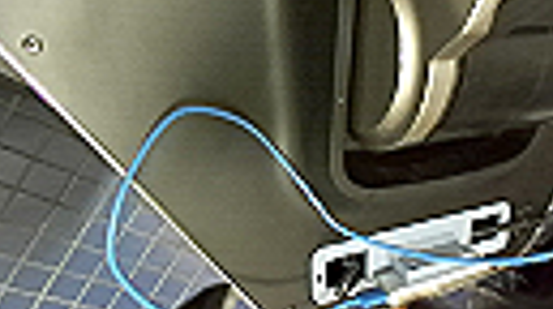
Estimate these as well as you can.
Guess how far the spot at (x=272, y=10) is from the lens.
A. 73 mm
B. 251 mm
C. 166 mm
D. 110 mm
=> B
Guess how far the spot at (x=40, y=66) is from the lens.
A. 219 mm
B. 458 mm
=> A
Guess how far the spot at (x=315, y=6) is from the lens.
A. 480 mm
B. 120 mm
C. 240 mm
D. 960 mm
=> C
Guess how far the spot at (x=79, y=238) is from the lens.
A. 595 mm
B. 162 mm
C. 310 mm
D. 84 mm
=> A
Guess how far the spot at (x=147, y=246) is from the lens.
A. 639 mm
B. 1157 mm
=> A
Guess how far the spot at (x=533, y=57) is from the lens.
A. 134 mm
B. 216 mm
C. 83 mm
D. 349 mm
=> B
